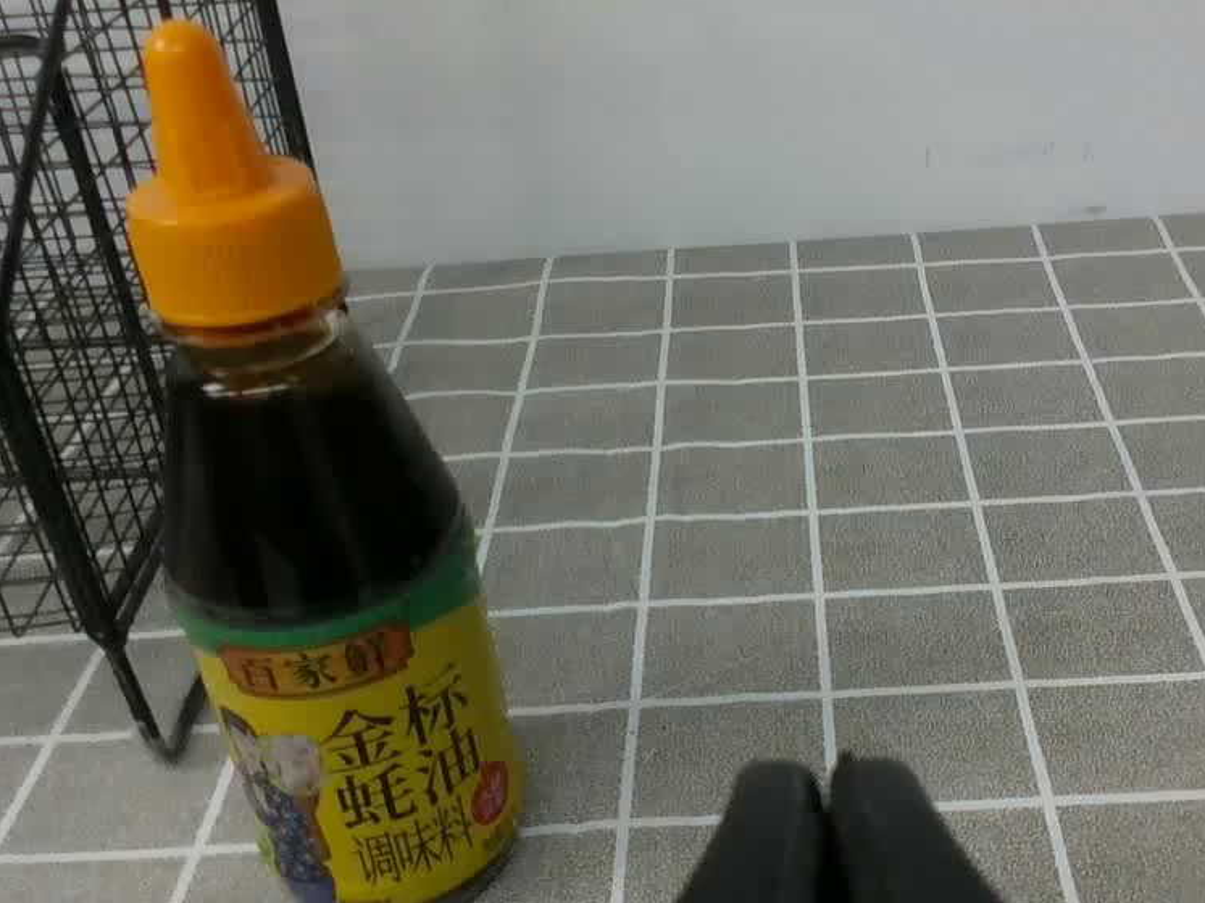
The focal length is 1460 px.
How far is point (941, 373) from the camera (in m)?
0.502
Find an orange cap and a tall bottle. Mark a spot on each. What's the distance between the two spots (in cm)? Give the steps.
Orange cap: at (233, 241), depth ≈ 23.8 cm
Tall bottle: at (318, 526), depth ≈ 26.1 cm
Offset in the image plane ≈ 4.7 cm
Depth offset = 26.1 - 23.8 = 2.3 cm
Distance = sqrt(offset in the image plane^2 + depth offset^2) = sqrt(4.7^2 + 2.3^2) = 5.2 cm
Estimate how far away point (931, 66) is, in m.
0.565
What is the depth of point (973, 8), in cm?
55.4
